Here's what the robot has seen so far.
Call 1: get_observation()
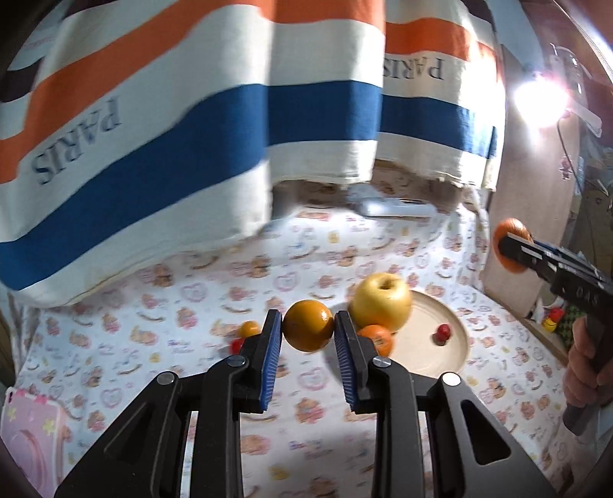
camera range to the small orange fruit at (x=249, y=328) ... 11.4 in
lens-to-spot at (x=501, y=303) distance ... 15.6 in
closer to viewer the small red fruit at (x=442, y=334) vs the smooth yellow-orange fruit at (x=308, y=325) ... the smooth yellow-orange fruit
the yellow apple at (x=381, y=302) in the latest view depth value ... 11.0 in
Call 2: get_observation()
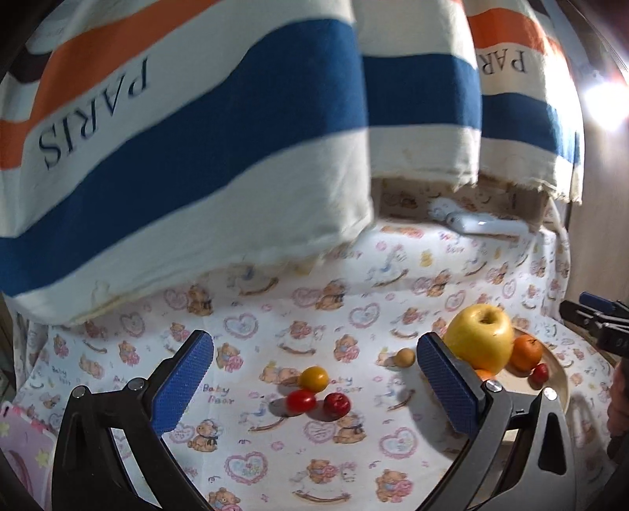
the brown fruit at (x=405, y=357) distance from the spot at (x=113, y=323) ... 13.3 in
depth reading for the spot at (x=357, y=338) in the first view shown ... 3.5 in
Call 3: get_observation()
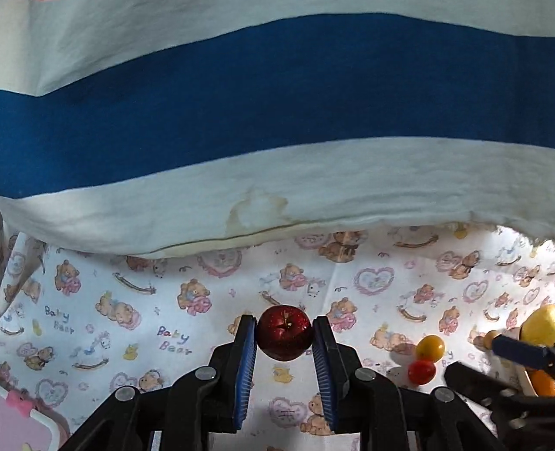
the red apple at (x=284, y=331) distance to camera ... 4.2 in
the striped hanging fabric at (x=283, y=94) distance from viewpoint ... 4.3 in
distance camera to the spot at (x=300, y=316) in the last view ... 4.4 in
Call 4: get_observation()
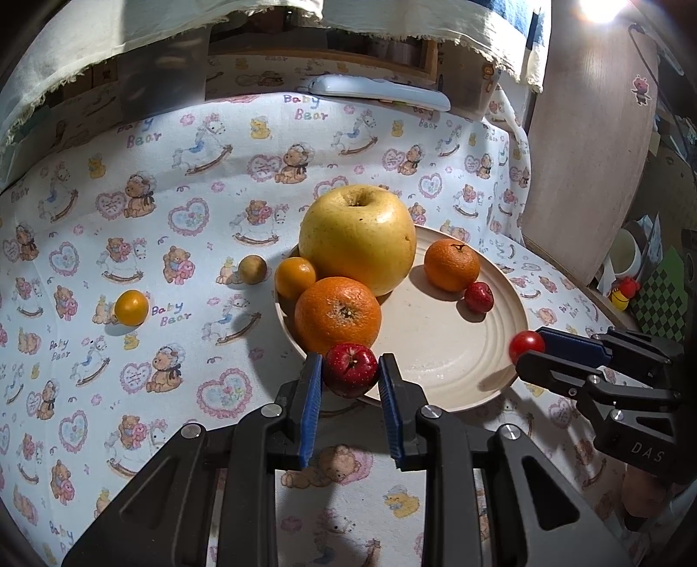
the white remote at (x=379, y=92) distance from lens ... 7.3 in
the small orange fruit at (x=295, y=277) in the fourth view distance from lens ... 6.3 in
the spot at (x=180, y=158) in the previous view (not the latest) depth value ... 4.6 in
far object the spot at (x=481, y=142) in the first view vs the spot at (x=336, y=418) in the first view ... the spot at (x=481, y=142) in the first view
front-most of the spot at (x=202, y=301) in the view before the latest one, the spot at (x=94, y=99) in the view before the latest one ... the spot at (x=94, y=99) in the view before the latest one
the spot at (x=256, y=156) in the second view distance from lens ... 4.0 in
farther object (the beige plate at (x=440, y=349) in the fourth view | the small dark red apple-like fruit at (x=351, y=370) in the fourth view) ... the beige plate
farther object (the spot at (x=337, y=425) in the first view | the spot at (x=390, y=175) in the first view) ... the spot at (x=390, y=175) in the first view
